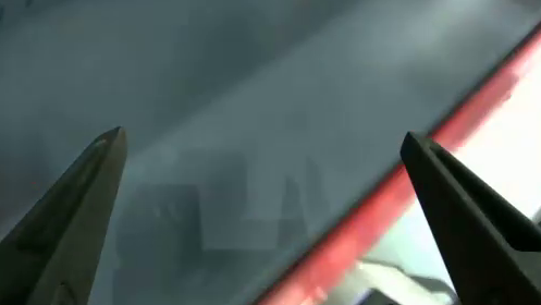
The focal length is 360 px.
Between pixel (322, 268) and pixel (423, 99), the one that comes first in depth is pixel (322, 268).
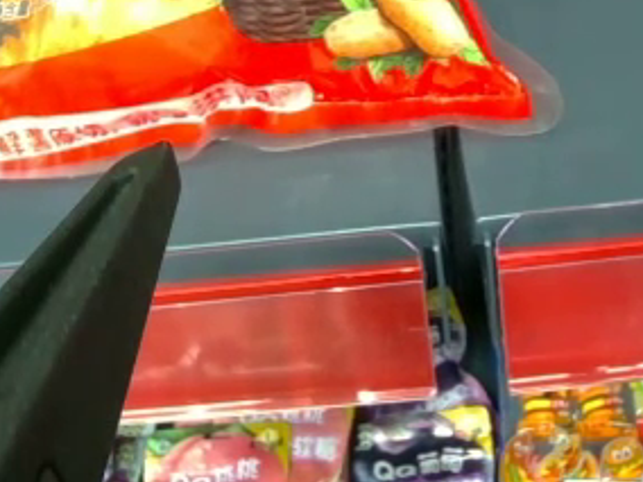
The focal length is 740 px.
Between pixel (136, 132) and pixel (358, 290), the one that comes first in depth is pixel (358, 290).
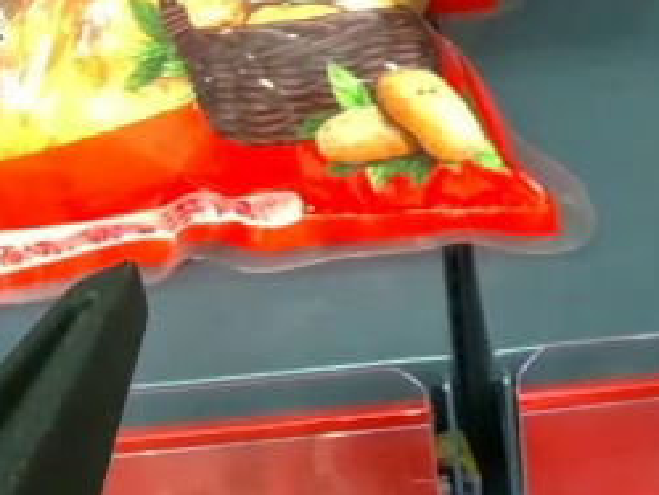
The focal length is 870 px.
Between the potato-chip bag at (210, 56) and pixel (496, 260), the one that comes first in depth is pixel (496, 260).
